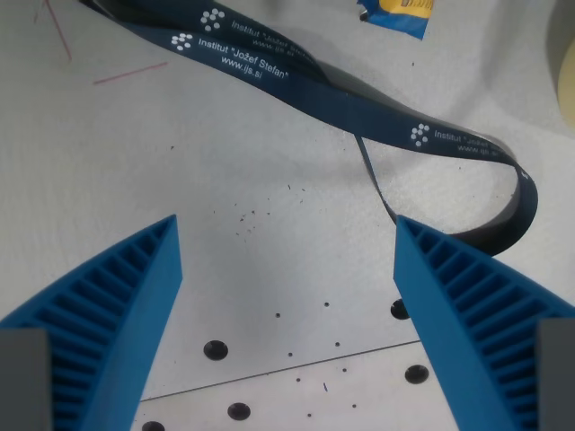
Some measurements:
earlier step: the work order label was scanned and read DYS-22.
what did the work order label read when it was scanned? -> the work order label read DYS-22.
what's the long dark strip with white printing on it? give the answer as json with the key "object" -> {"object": "lanyard"}
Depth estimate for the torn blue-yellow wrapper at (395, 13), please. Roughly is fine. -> Around 289 millimeters.
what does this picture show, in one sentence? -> it shows a gripper's two blue fingers over a pale table with a dark printed lanyard and part of a blue and yellow wrapper on it.
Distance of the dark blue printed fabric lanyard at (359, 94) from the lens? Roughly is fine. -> Around 324 millimeters.
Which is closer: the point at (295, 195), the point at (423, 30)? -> The point at (423, 30).
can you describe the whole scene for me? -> a pale, marked-up table is seen from above, with two blue ribbed gripper fingers coming in from the lower left and right. a dark printed strap is looped across the upper part, with part of a blue and yellow wrapper at the top edge and something pale yellow at the right edge. the lower part of the table has black round spots and a thin dark line running across it.
